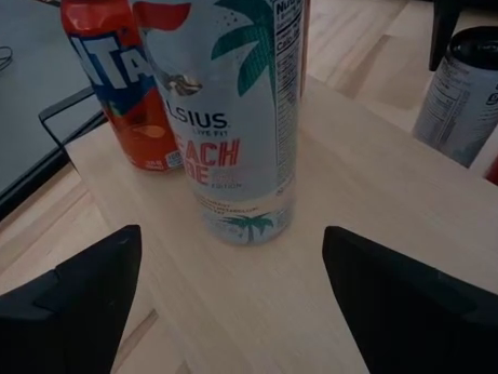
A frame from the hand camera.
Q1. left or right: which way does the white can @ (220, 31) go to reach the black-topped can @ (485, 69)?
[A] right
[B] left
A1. [A] right

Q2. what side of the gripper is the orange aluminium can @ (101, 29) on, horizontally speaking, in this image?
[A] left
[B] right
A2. [A] left

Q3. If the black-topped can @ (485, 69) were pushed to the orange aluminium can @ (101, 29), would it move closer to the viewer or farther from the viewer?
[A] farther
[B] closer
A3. [B] closer

